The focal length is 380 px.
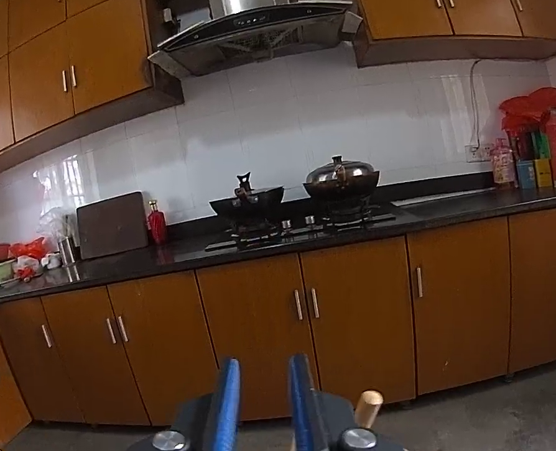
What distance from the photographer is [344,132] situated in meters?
1.84

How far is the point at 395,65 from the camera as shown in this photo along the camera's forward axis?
70.18 inches

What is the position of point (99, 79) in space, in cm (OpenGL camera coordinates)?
(-79.5, 68.8, -152.9)

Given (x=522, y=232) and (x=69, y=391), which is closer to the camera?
(x=522, y=232)

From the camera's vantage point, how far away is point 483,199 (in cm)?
149.1

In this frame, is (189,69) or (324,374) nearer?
(324,374)

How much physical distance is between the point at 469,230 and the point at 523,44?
3.436 ft

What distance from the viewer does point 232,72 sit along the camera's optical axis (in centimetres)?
186.1

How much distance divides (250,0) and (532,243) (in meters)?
1.53

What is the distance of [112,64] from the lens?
4.972 feet

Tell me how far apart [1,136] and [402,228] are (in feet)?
6.47

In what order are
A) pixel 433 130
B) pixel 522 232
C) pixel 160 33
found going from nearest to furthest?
pixel 522 232 < pixel 160 33 < pixel 433 130

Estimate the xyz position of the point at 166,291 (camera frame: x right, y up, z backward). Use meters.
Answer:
(-0.420, -0.245, -1.396)

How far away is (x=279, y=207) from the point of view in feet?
5.81

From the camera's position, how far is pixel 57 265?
1947 millimetres

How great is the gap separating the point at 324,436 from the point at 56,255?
2279 millimetres

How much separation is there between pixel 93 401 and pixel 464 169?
2.15m

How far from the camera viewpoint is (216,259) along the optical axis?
136.6 centimetres

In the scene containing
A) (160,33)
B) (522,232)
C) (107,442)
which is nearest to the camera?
(522,232)

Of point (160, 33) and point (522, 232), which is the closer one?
point (522, 232)

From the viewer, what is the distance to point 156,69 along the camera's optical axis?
1564mm

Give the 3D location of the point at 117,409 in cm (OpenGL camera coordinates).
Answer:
(-73.6, -82.7, -149.7)

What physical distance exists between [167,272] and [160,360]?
0.38m
